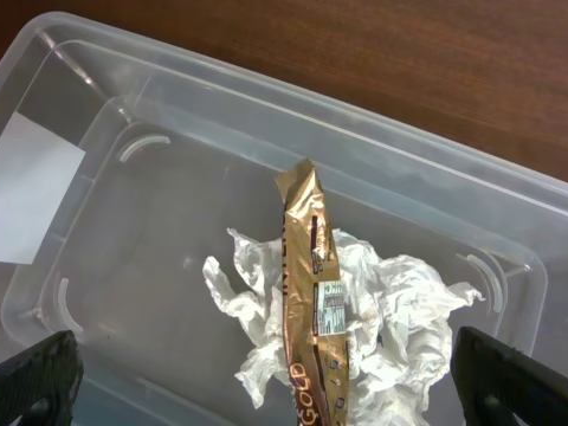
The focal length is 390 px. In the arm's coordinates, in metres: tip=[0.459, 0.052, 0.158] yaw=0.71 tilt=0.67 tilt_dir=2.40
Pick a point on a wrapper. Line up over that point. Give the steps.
Wrapper: pixel (307, 272)
Spot straight below the gripper: (286, 320)
Offset right in the image ≈ 0.012 m
Offset up in the image ≈ 0.026 m
Image right, in the arm's axes = (cos(yaw), sin(yaw)) = (cos(0.71), sin(0.71)) = (0.758, 0.652)
Image up, in the arm's axes = (-sin(yaw), cos(yaw)) = (-0.652, 0.758)
Move = offset right × image right + offset up × image up = 0.012 × (0.758, 0.652) + 0.026 × (-0.652, 0.758) = (-0.008, 0.028) m
Target = tip + move = (0.459, 0.052) + (-0.008, 0.028) = (0.451, 0.080) m
Length of the move = √((-0.008)² + 0.028²) = 0.029 m
Lined up before moving (within 0.02 m)? 0.029 ≥ 0.02, so no
